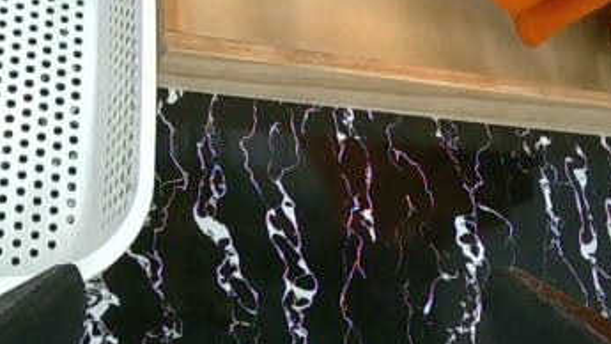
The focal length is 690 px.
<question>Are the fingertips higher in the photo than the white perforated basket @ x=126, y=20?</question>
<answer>No.</answer>
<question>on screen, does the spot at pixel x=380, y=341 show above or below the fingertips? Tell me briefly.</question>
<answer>In the image, the spot at pixel x=380, y=341 is below the fingertips.</answer>
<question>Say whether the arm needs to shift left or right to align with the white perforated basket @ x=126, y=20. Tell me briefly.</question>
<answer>Hmm, left.</answer>
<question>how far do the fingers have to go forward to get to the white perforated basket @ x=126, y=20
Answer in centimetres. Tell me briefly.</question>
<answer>Around 30.8 cm to go.</answer>
